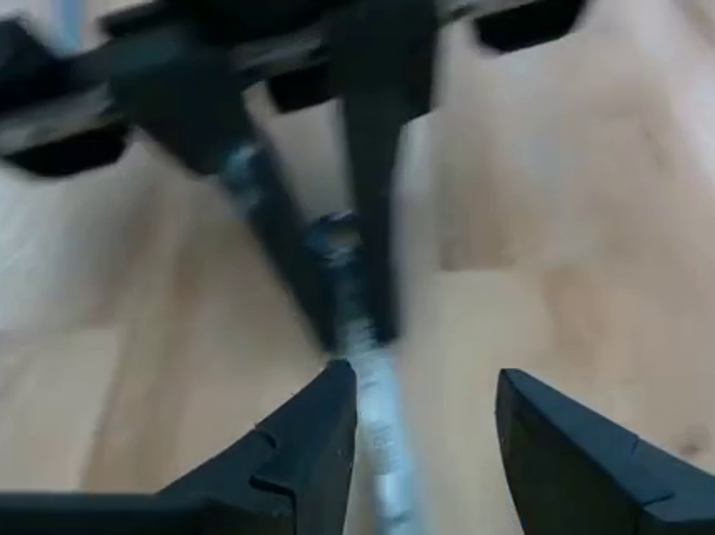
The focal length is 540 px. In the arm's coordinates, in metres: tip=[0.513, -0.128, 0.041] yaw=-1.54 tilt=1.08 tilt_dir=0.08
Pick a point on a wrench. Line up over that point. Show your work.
Wrench: at (377, 395)
Going straight down, the gripper lands at: (431, 456)
Gap right in the picture: about -0.013 m
Gap up in the picture: about 0.015 m
Picture right, in the arm's axes = (cos(yaw), sin(yaw)) = (cos(-1.54), sin(-1.54)) = (0.031, -1.000)
Picture up, in the arm's axes = (-sin(yaw), cos(yaw)) = (1.000, 0.031)
Move = gap right * picture right + gap up * picture up = -0.013 * (0.031, -1.000) + 0.015 * (1.000, 0.031) = (0.015, 0.013) m
New position = tip + move = (0.513, -0.128) + (0.015, 0.013) = (0.528, -0.115) m
Length of the move = sqrt(0.015^2 + 0.013^2) = 0.01985 m
Lined up to begin with (within 0.02 m)? 0.01985 < 0.02, so yes
